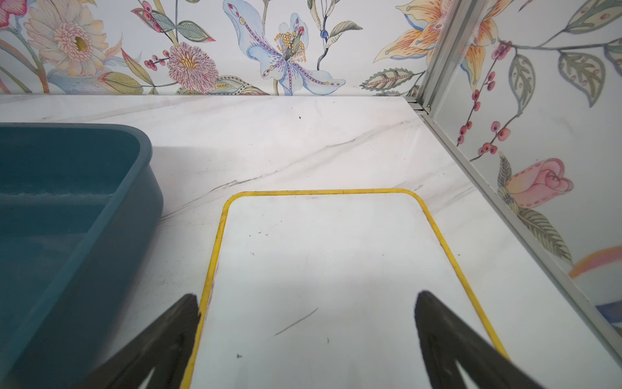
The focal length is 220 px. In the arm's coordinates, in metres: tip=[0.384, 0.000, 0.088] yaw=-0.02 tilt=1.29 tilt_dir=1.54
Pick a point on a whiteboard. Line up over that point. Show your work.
Whiteboard: at (327, 264)
Going straight down, the gripper lands at: (301, 358)
Offset right in the picture ≈ 0.022 m
Offset up in the picture ≈ 0.065 m
Picture right, in the arm's axes = (cos(yaw), sin(yaw)) = (cos(-0.02), sin(-0.02)) = (1.000, -0.020)
Picture up, in the arm's axes = (-sin(yaw), cos(yaw)) = (0.020, 1.000)
Move = offset right × picture right + offset up × picture up = 0.022 × (1.000, -0.020) + 0.065 × (0.020, 1.000) = (0.023, 0.065) m
New position = tip + move = (0.384, 0.000) + (0.023, 0.065) = (0.407, 0.065) m
Length of the move = √(0.023² + 0.065²) = 0.069 m
Lined up before moving (within 0.02 m)? 0.069 ≥ 0.02, so no
